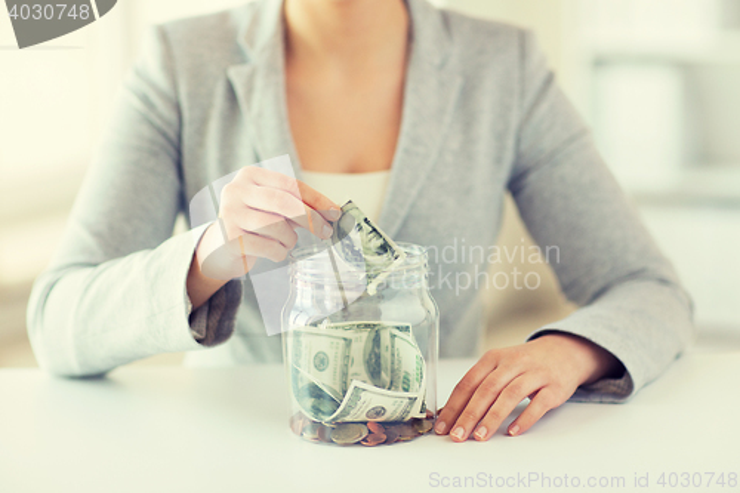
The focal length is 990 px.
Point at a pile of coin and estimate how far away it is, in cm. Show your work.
Location: (360, 431)
Opposite edges: (293, 431), (431, 428)
Apparent size = √((431 − 293)² + (431 − 428)²) = 138 px
True size ≈ 11.3 cm
Distance from the camera = focal length × true size ÷ apparent size = 990 × 11.3 ÷ 138 = 81.1 cm
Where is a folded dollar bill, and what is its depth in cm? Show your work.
Location: (366, 246)
Opposite edges: (342, 206), (388, 274)
Apparent size = √((388 − 342)² + (274 − 206)²) = 82 px
True size ≈ 6.6 cm
Distance from the camera = focal length × true size ÷ apparent size = 990 × 6.6 ÷ 82 = 79.7 cm
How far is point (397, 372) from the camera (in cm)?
79.2
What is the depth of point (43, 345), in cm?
101.4
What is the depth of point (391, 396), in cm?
77.9
